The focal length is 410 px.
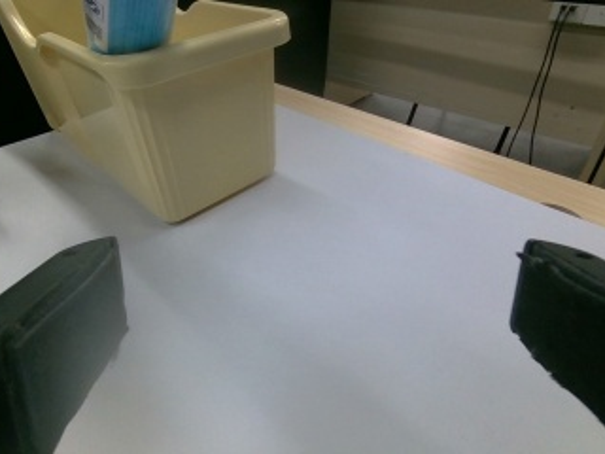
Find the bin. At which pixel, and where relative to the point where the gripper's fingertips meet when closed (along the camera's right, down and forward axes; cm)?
[174, 114], offset (-10.1, -9.3, 19.7)

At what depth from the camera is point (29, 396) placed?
58 mm

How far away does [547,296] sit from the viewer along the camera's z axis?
0.265ft

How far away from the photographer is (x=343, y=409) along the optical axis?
23.5cm

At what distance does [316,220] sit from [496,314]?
0.528ft

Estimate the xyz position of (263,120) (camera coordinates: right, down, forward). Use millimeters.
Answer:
(-36, -99, 379)

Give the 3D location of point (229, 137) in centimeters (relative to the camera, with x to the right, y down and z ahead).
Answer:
(-6.5, -7.9, 36.0)

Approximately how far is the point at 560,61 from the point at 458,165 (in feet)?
3.372

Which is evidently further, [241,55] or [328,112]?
[328,112]

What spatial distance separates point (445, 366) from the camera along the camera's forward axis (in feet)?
0.839

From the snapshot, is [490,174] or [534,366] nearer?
[534,366]

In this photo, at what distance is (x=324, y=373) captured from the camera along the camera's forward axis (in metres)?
0.252

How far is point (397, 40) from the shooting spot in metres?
1.498

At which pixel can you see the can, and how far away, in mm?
[129, 23], 256 mm

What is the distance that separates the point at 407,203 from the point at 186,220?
0.676 ft

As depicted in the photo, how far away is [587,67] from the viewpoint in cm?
119.6

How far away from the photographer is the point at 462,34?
1356 mm

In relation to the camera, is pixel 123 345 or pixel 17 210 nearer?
pixel 123 345

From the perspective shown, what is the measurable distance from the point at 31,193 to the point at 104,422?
29.3 centimetres
